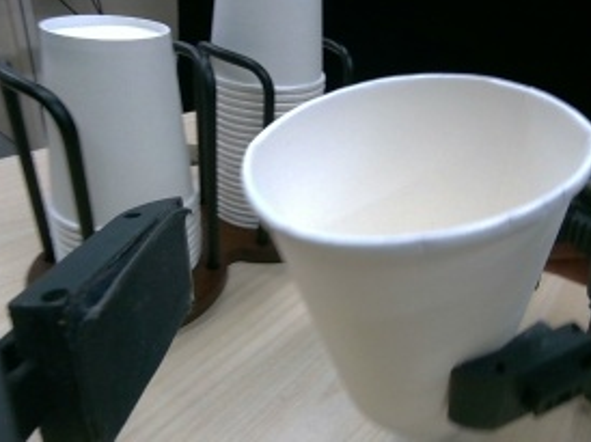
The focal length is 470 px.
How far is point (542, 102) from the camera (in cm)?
12.2
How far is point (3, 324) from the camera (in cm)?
23.3
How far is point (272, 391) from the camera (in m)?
0.219
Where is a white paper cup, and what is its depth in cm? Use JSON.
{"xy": [415, 177], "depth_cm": 14.6}
